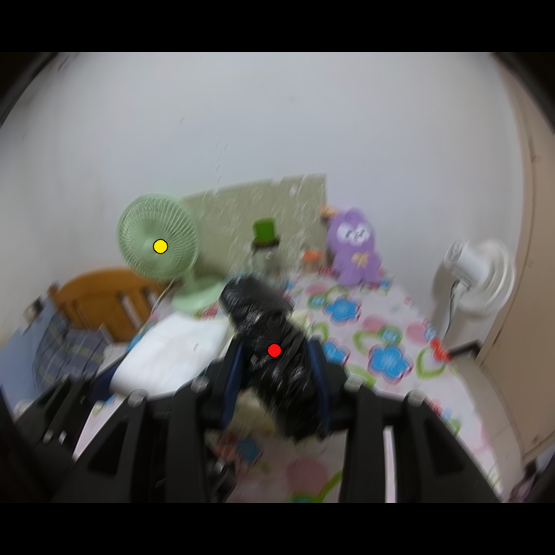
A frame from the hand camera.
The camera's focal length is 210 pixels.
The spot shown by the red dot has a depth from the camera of 10.6 centimetres.
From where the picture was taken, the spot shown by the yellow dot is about 40.8 centimetres away.
